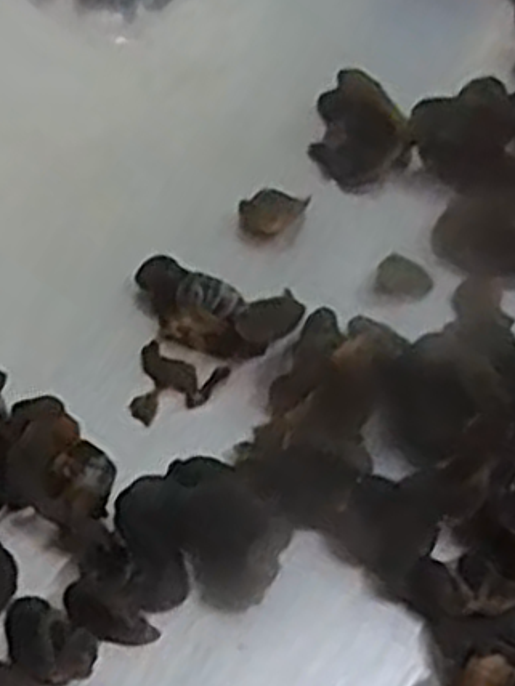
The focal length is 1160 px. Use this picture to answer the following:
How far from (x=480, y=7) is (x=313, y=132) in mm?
155

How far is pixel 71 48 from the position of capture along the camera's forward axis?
61.3 cm

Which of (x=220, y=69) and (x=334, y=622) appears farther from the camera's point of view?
(x=220, y=69)

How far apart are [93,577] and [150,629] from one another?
0.03 m

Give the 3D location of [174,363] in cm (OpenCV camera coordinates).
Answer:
(-3.7, 0.9, 51.1)

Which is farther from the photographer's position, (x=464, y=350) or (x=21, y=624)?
(x=464, y=350)

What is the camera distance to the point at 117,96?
0.60m

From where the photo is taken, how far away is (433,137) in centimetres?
58.5

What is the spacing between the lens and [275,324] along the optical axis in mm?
525

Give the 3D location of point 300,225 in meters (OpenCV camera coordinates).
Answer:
(0.021, -0.057, 0.566)

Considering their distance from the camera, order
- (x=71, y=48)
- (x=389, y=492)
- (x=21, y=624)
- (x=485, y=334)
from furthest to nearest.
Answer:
(x=71, y=48), (x=485, y=334), (x=389, y=492), (x=21, y=624)

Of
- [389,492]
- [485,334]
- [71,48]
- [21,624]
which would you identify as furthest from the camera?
[71,48]

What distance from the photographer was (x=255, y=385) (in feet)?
1.68

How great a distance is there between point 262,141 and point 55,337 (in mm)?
161

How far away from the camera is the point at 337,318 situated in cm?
54.0

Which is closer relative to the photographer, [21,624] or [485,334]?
[21,624]

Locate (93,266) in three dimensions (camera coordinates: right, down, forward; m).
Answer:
(-0.076, -0.035, 0.531)

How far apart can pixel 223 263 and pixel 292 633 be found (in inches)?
7.00

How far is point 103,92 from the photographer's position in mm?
595

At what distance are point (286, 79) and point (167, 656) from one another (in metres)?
0.33

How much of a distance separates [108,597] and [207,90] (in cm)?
29.3

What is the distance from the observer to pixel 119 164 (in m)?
0.57

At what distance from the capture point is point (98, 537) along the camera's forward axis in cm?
44.6
